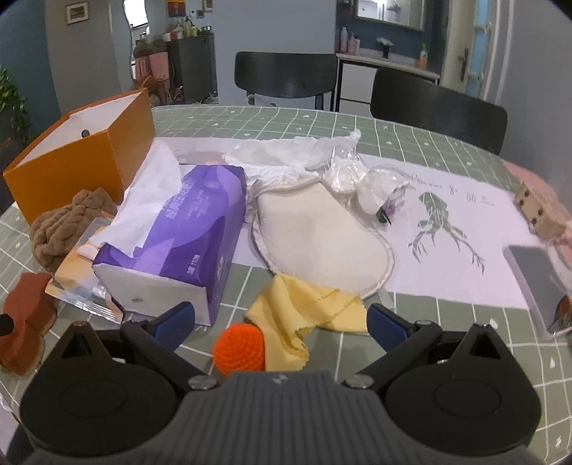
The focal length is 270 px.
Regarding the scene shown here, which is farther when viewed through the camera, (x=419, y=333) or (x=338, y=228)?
(x=338, y=228)

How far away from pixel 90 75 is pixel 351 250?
9.003 ft

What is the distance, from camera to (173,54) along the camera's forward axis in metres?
2.302

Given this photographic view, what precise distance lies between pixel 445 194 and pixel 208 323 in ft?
1.253

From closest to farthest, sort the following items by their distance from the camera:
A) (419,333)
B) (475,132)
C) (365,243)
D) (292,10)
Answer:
(419,333) → (365,243) → (475,132) → (292,10)

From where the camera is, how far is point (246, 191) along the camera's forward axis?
0.916 ft

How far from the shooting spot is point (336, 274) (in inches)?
9.76

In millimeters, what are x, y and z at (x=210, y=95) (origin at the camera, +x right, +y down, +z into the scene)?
(-997, -1983, 3183)

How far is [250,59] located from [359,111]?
1.231 meters

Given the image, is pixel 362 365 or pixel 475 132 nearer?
pixel 362 365

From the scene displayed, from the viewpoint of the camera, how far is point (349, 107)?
1826mm

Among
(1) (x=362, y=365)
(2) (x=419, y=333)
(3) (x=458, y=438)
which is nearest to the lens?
(3) (x=458, y=438)

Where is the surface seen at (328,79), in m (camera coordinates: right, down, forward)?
(0.176, -0.633, 0.905)

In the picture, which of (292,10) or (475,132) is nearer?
(475,132)

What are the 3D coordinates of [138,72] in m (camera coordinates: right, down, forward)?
(-1.604, -1.866, 2.200)

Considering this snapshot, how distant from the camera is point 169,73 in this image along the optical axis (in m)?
2.420

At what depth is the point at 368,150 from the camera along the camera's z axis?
0.460 metres

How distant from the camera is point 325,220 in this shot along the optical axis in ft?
0.957

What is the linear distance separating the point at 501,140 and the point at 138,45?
129.66 inches

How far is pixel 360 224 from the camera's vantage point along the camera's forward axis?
30.0cm

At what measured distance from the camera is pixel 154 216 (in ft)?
0.613

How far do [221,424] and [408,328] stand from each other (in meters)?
0.080

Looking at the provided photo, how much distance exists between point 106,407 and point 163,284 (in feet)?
0.452
